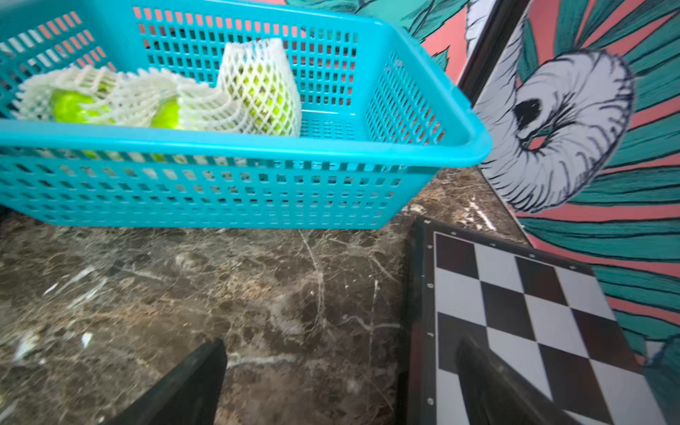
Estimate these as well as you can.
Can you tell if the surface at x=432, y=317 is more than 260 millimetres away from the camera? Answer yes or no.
no

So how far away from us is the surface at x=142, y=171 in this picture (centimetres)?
13.7 centimetres

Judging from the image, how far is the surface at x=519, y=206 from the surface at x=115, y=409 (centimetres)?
45.0 centimetres

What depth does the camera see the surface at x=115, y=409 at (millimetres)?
129 millimetres

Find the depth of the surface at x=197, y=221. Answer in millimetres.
190 millimetres

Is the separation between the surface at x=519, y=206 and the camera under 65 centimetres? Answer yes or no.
yes

